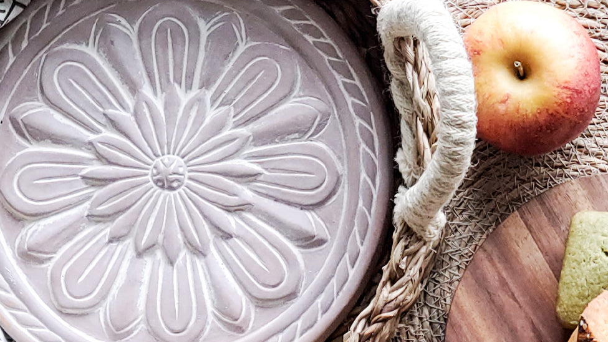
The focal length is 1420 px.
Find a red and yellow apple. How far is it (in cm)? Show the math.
Position in the image: (532, 75)
Opposite edges: (518, 0), (546, 151)
Apparent size = √((546 - 518)² + (151 - 0)²) = 154 px
True size ≈ 7.7 cm
Depth = focal length · true size / apparent size = 1420 · 7.7 / 154 = 71.0 cm
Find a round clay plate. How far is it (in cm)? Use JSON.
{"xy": [169, 176], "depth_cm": 76.2}
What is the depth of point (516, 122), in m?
0.711
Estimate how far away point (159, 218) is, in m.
0.764
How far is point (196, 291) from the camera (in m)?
0.761
